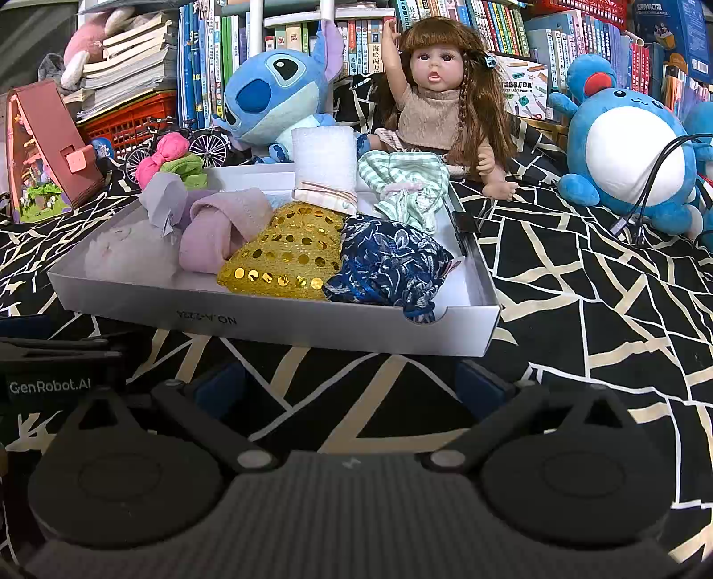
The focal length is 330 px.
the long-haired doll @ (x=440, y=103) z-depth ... 36.0 centimeters
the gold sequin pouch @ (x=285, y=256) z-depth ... 18.8 centimeters
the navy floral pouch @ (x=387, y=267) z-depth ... 17.0 centimeters
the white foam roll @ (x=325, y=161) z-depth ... 22.3 centimeters
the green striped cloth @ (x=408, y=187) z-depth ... 24.7 centimeters
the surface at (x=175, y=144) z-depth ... 27.0 centimeters
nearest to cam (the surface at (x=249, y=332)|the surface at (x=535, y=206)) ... The surface at (x=249, y=332)
